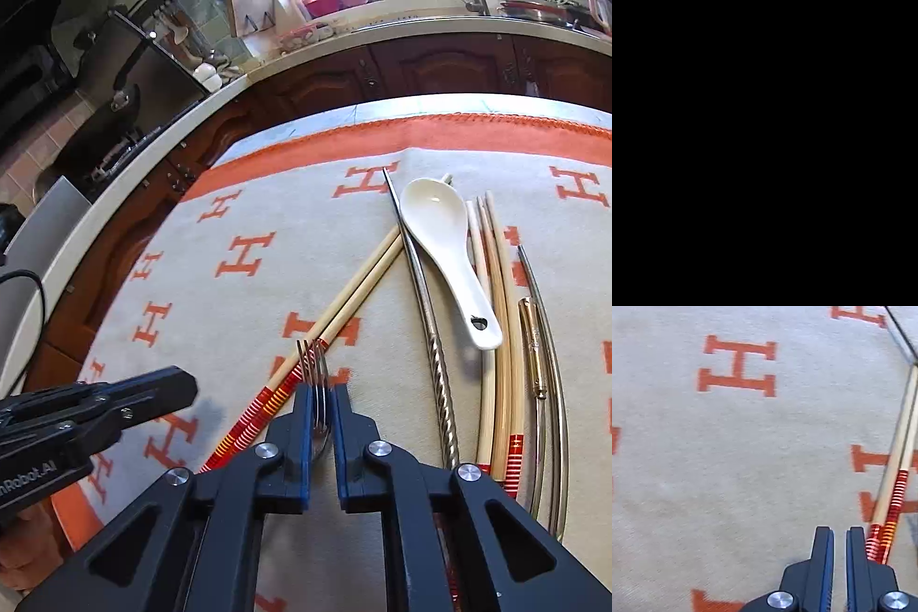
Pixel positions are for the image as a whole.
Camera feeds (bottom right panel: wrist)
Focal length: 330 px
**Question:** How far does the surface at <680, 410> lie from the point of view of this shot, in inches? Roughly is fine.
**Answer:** That's 7 in.

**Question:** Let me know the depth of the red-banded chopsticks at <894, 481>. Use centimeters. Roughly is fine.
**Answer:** The depth is 17 cm.

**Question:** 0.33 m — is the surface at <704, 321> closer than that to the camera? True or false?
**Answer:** true

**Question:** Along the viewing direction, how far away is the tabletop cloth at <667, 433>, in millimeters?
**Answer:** Somewhere near 171 mm.

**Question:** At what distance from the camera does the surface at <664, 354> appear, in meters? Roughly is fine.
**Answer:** It's roughly 0.19 m from the lens.

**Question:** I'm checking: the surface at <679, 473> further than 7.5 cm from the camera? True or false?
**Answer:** true

